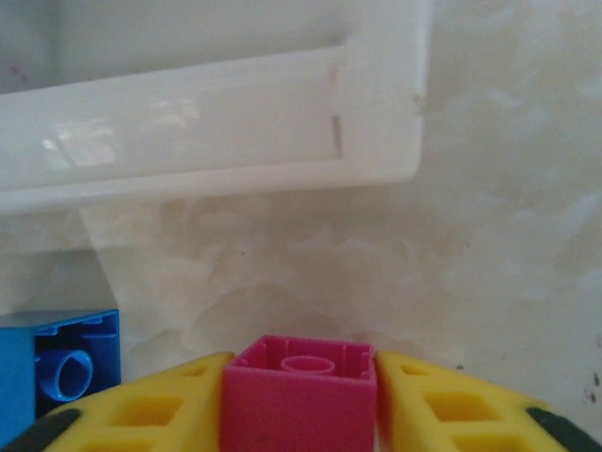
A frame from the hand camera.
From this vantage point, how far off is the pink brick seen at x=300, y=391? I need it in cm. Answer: about 7.4 cm
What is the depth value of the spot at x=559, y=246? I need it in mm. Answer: about 95 mm
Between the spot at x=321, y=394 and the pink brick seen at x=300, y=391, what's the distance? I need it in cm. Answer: about 0.4 cm
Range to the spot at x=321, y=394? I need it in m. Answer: about 0.074 m
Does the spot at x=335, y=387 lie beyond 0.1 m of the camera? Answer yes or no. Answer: no
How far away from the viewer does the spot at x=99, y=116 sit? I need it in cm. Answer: about 7.7 cm
